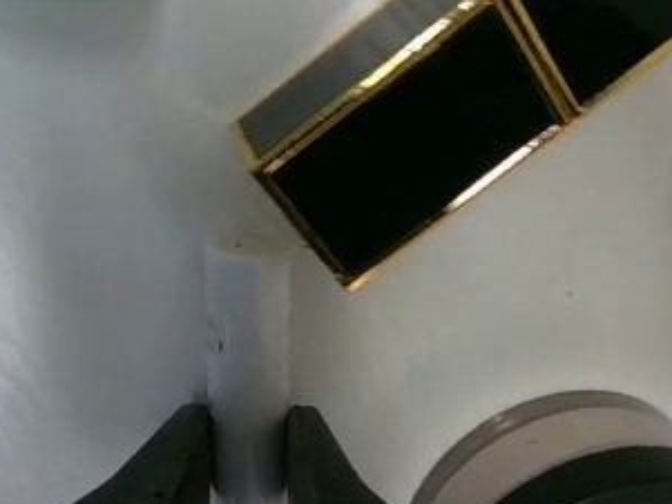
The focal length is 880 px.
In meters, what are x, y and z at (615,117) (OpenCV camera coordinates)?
(0.043, -0.021, 0.142)

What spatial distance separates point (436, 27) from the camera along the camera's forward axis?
0.109 meters

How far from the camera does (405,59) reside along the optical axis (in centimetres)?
10.9

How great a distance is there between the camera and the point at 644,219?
0.493 feet

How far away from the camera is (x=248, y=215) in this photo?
0.134 metres

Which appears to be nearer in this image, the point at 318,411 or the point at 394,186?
the point at 394,186

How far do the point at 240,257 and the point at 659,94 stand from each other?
0.071m

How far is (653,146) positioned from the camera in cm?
14.5

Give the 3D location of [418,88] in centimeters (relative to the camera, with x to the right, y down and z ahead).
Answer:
(1.0, -2.0, 11.0)

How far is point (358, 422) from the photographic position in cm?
15.4

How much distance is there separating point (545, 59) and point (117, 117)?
58 mm

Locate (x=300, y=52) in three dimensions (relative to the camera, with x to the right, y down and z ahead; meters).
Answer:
(-0.005, -0.028, 0.126)

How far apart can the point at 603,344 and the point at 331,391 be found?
50mm

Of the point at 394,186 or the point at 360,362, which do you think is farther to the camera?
the point at 360,362

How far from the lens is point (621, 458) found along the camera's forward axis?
144 millimetres

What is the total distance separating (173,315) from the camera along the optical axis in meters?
0.137

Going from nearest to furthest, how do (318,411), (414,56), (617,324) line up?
(414,56)
(318,411)
(617,324)

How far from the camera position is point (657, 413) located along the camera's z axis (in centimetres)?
16.6

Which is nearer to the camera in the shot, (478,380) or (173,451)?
(173,451)

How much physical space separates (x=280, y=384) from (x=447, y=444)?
0.039 meters

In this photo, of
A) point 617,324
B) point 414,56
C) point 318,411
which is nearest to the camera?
point 414,56

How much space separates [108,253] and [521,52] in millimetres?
65
